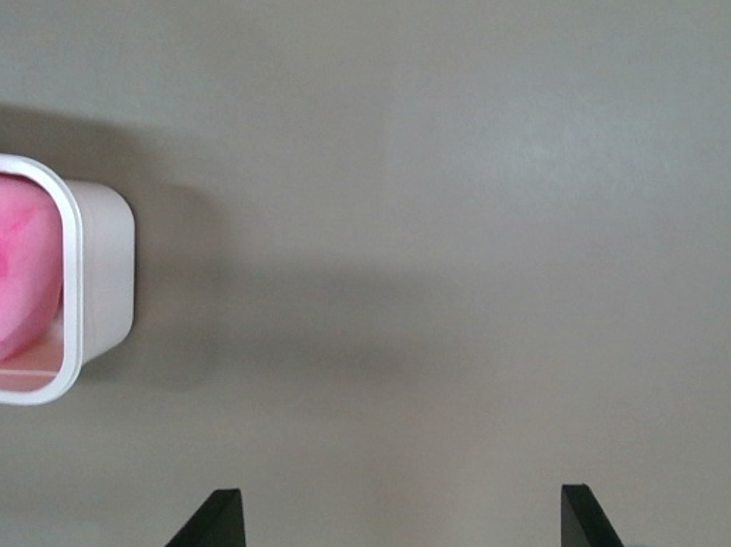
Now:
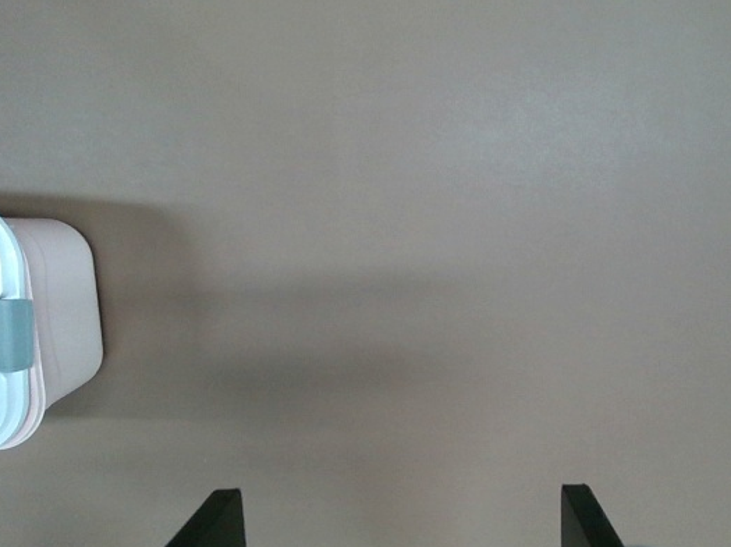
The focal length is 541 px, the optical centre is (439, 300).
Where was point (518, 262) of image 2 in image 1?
[549, 276]
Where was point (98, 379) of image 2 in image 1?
[125, 345]
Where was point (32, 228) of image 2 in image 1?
[86, 192]
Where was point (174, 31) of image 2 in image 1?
[243, 16]
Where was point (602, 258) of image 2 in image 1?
[629, 281]
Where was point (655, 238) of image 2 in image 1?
[682, 268]
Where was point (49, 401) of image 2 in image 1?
[82, 362]
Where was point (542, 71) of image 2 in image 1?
[594, 96]
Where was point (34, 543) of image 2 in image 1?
[40, 500]
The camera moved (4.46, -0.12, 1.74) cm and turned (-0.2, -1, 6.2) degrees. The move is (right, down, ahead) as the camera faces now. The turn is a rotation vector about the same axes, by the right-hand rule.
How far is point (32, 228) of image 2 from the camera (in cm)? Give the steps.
In image 1: (86, 192)
Lens distortion: small
Corrected for the turn = (86, 192) rotated by (0.2, 1, -6.2) degrees = (90, 229)
Parallax in x = 90 - 32 = 58 px
Pixels from centre = 90 - 439 = -349 px
Depth = (focal length * move right - pixels from centre * move ahead) / parallax = (541 * 4.46 - (-349) * 1.74) / 58 = (2412.86 - (-607.26)) / 58 = 3020.12 / 58 = 52.1 cm
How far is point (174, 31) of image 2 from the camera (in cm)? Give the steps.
In image 1: (243, 16)
Lens distortion: small
Corrected for the turn = (243, 16) rotated by (0.2, 1, -6.2) degrees = (224, 38)
Parallax in x = 224 - 174 = 50 px
Pixels from centre = 224 - 439 = -215 px
Depth = (focal length * move right - pixels from centre * move ahead) / parallax = (541 * 4.46 - (-215) * 1.74) / 50 = (2412.86 - (-374.1)) / 50 = 2786.96 / 50 = 55.7 cm
